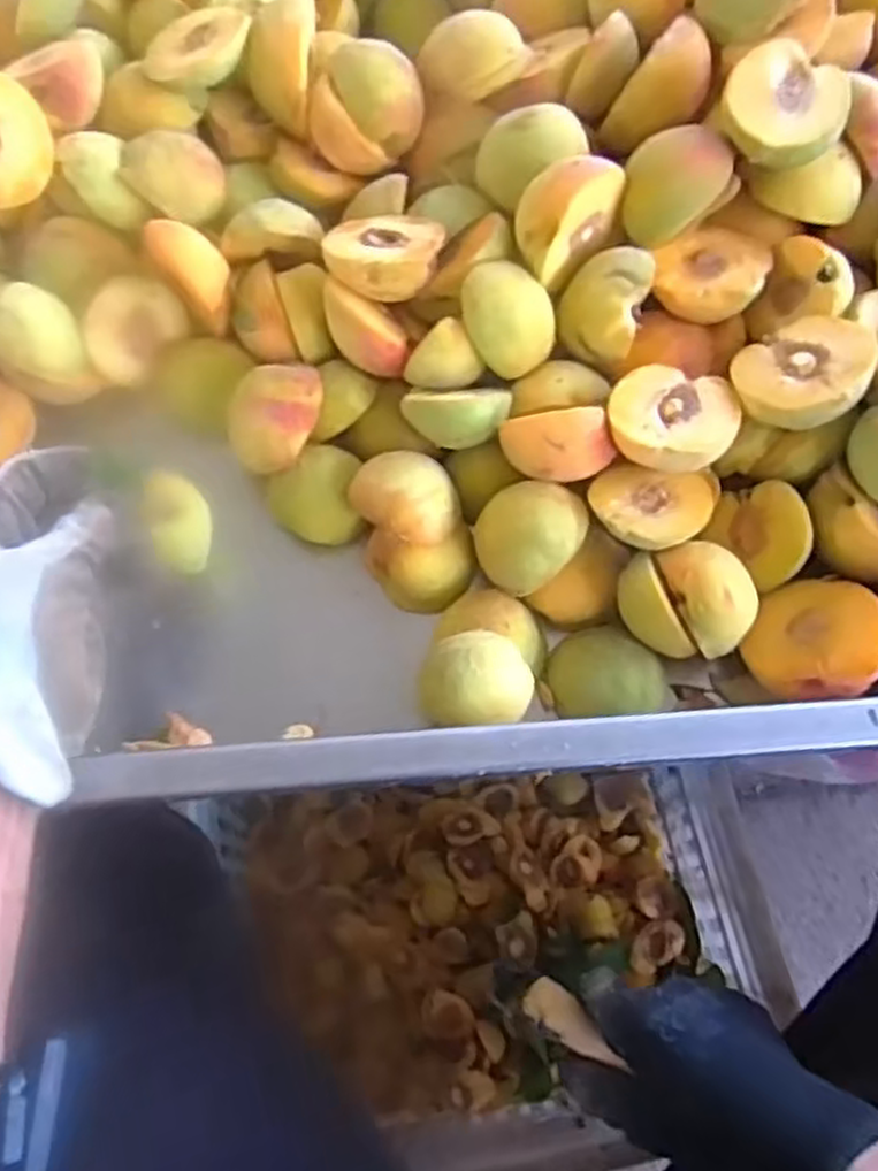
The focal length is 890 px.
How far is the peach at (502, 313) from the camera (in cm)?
46.1
